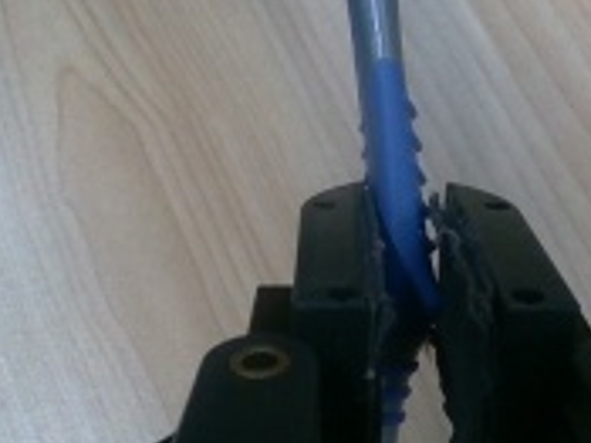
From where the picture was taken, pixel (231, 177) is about one hundred eighty-five millimetres away.
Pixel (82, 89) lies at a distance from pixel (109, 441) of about eighty-six millimetres.
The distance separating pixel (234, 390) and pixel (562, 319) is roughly thirty-three millimetres.
